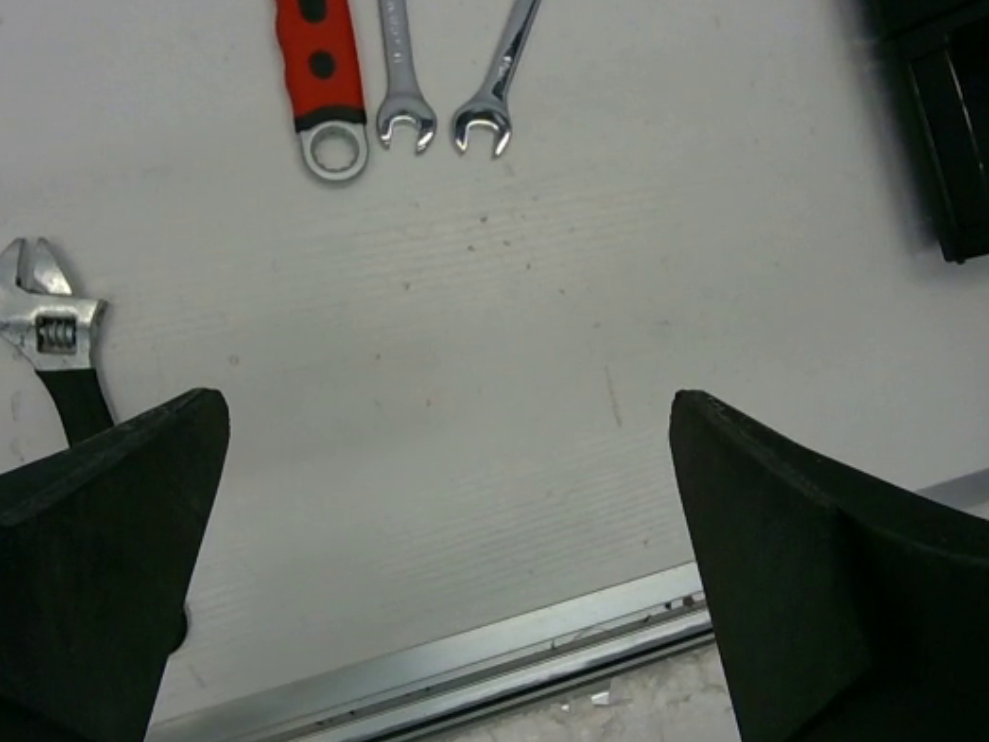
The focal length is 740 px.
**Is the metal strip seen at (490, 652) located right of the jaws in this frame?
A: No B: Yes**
B

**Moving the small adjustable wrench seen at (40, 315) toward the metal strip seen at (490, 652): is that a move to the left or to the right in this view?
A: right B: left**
A

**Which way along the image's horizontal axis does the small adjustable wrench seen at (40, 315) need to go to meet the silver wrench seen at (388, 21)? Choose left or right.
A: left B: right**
B

